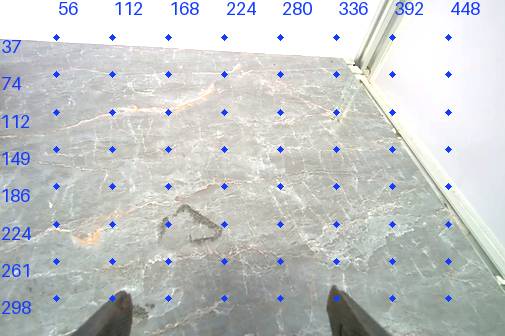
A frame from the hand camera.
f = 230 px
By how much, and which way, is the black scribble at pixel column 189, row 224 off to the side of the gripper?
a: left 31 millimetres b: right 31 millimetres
a
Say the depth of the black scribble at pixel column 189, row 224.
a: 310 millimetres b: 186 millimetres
b
